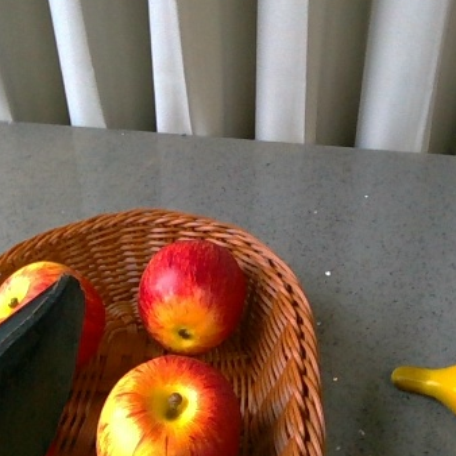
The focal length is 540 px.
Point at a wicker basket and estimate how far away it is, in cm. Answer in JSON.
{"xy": [267, 359], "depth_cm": 34.2}
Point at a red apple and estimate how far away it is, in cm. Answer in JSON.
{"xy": [169, 422], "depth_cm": 25.4}
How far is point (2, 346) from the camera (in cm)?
7.7
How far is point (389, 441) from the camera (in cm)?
33.9
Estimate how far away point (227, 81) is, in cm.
66.2
